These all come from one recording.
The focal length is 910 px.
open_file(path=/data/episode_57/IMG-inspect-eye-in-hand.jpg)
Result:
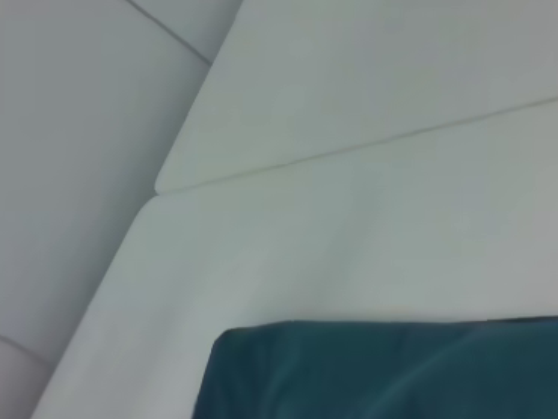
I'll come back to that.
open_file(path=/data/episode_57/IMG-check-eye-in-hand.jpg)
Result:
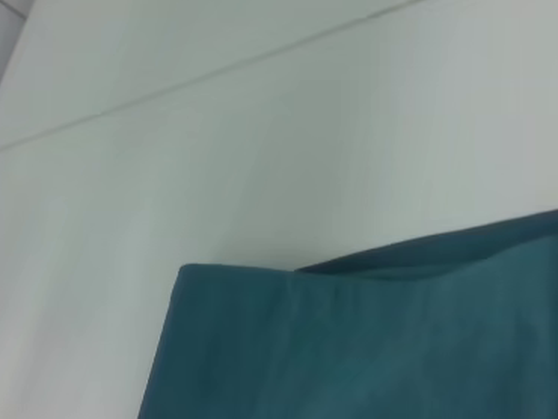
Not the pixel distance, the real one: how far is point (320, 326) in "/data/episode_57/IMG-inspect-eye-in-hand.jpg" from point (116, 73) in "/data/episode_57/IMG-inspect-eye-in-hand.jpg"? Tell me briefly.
Estimated: 54.5 cm.
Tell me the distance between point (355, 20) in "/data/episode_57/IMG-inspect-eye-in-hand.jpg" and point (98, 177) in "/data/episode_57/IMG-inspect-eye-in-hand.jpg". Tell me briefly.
~36.5 cm
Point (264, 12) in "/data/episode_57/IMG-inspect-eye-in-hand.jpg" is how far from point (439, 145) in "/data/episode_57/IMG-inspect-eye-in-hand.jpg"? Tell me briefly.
Close to 47.3 cm.
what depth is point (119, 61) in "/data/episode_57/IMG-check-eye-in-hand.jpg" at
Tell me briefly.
I'd say 78.6 cm.
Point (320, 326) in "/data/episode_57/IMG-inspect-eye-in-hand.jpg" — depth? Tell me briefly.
It's 59.2 cm away.
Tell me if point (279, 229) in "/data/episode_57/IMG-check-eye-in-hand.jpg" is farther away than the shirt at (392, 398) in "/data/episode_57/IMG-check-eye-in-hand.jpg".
Yes
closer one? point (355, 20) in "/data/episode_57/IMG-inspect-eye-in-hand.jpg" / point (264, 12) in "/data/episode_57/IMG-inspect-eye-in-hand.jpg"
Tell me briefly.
Point (355, 20) in "/data/episode_57/IMG-inspect-eye-in-hand.jpg" is the nearer one.
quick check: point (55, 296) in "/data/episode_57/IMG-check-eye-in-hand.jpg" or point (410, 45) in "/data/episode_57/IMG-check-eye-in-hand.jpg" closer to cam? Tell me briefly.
Point (410, 45) in "/data/episode_57/IMG-check-eye-in-hand.jpg", I think.
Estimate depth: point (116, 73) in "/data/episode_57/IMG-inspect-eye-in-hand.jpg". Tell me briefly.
Somewhere near 103.7 cm.
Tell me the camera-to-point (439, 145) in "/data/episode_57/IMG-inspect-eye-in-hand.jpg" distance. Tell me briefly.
About 61.2 cm.
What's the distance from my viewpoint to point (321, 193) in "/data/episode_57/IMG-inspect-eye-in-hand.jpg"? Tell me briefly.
It's roughly 70.0 cm from the lens.
